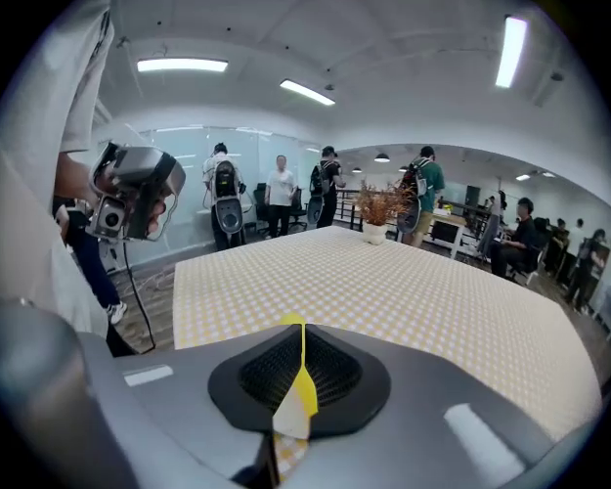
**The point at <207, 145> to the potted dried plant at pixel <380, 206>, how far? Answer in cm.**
Around 321.0 cm.

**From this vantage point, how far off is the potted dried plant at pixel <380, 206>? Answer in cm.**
Around 51.2 cm.

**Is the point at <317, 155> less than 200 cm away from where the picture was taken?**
No.

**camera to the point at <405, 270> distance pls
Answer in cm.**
Around 39.7 cm.

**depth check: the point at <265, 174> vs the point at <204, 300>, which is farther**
The point at <265, 174>.

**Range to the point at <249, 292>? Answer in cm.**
Around 30.4 cm.

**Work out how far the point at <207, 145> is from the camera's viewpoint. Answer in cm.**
Around 218.6 cm.

